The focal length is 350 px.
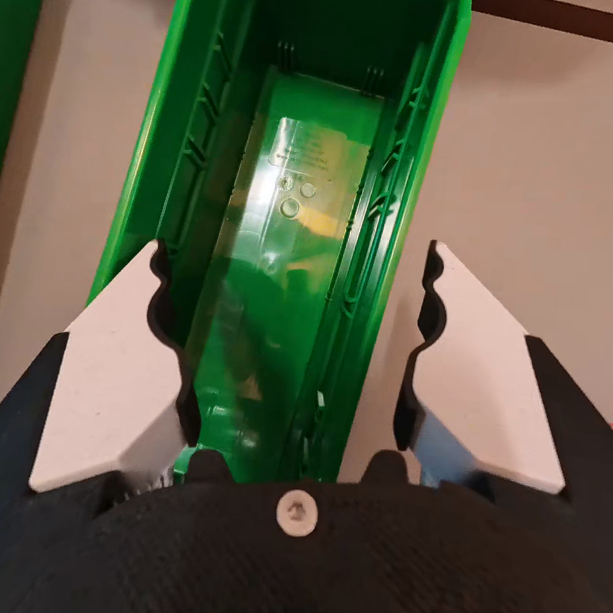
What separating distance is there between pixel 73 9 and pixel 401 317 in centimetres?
32.5

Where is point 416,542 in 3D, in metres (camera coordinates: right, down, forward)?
(0.015, 0.031, 0.051)

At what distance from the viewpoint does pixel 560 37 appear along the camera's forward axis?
0.775ft

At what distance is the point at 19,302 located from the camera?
24.9 centimetres

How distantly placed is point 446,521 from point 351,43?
8.29 inches

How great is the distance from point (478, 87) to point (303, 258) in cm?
17.8

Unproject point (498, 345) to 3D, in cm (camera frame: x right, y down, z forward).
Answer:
(4.4, 0.8, 8.5)

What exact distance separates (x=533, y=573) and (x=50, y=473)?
72mm

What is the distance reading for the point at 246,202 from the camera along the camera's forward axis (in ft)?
0.717

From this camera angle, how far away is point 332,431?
140 mm

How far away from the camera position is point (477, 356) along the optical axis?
0.082 meters

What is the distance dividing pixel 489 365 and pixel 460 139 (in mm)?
221

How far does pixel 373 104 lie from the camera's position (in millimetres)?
213

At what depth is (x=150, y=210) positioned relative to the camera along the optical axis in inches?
5.15

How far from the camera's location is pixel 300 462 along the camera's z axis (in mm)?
175

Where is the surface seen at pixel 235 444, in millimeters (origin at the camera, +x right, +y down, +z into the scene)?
(-45, 86, 234)

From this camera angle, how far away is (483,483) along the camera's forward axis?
6.4 cm

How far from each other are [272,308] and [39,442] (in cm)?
16.5
